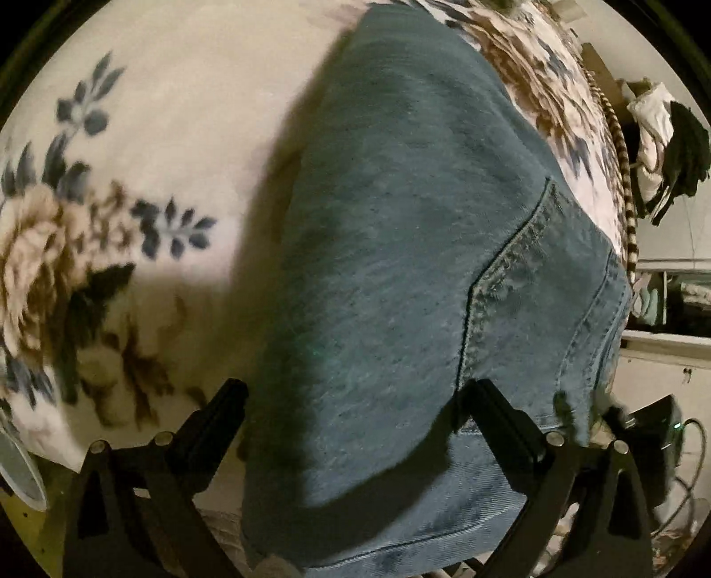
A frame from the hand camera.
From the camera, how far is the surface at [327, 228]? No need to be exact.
About 8 centimetres.

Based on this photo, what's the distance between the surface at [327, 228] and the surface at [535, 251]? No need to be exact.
Close to 10 centimetres.

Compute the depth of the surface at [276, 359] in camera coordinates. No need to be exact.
Approximately 8 centimetres.

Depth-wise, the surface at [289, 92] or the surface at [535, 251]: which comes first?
Looks like the surface at [289, 92].

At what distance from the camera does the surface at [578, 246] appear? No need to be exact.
Looks like 13 centimetres.

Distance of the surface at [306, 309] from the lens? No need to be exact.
Approximately 8 centimetres.

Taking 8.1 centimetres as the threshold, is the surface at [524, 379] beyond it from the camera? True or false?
true

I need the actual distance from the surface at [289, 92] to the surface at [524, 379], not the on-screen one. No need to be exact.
About 17 centimetres apart.

